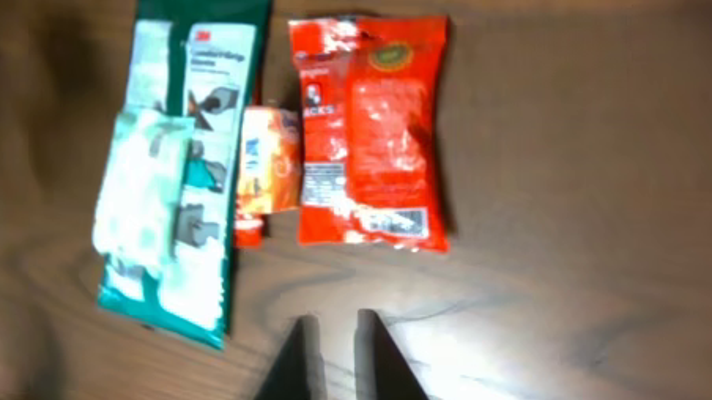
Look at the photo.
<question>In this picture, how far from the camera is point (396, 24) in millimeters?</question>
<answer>Roughly 349 millimeters.</answer>
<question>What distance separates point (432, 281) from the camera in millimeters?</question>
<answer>It's about 362 millimeters away.</answer>
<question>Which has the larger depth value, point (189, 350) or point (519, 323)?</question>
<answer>Point (189, 350) lies farther out.</answer>
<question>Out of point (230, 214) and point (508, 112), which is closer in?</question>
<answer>That would be point (508, 112).</answer>
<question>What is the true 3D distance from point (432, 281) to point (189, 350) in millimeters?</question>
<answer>222 millimeters or so.</answer>
